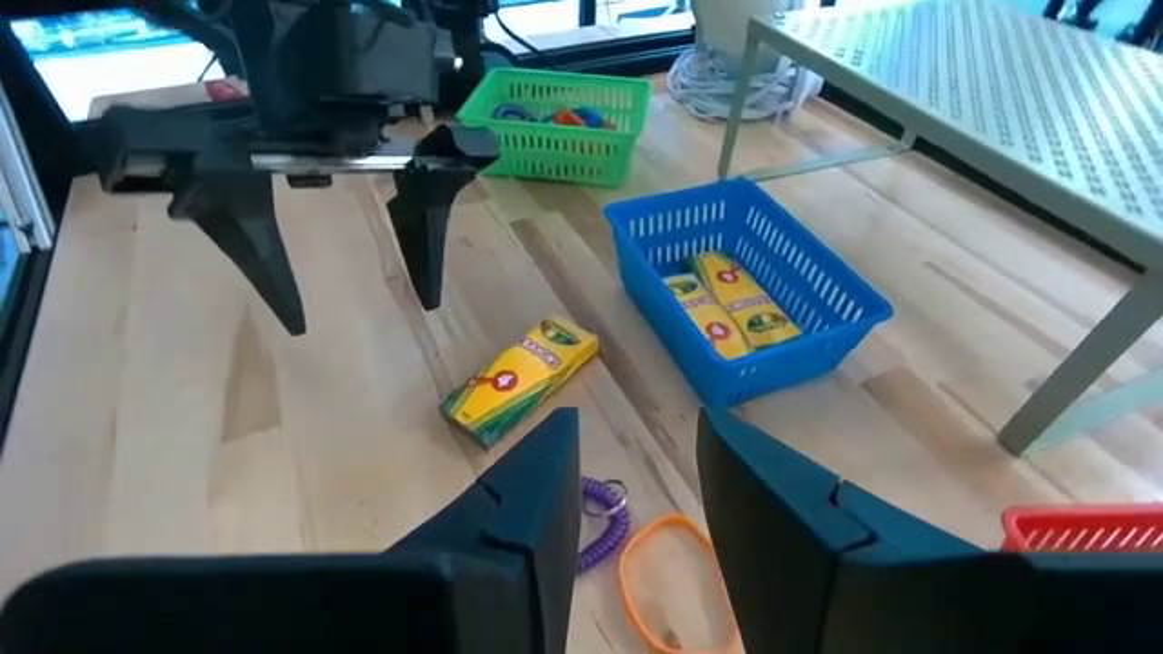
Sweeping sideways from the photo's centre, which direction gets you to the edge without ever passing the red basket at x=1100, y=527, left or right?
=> left
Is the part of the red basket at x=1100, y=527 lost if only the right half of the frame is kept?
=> no
